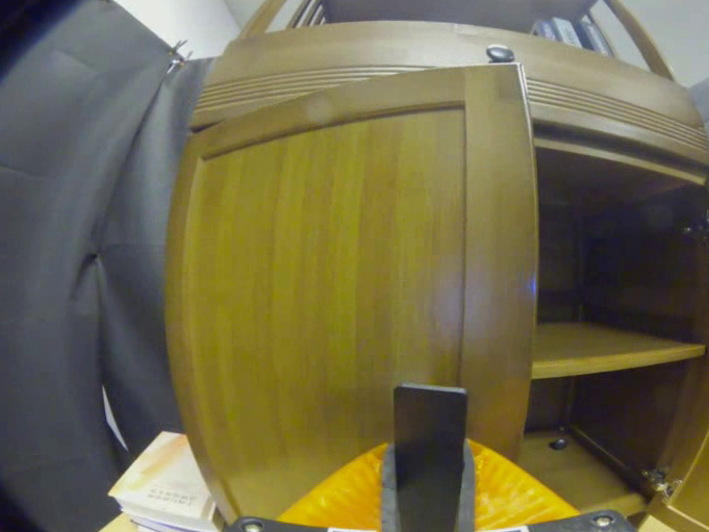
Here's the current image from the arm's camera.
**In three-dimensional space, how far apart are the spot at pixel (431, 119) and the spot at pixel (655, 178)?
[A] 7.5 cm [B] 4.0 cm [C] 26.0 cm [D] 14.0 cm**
[C]

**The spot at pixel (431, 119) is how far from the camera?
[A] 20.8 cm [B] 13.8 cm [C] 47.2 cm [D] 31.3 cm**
[B]

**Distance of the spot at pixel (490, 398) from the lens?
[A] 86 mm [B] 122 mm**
[B]

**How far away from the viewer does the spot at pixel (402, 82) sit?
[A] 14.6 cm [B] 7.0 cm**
[A]

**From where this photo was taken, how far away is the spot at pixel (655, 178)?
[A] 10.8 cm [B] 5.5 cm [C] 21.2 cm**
[C]

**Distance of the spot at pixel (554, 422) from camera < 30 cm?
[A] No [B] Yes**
[A]

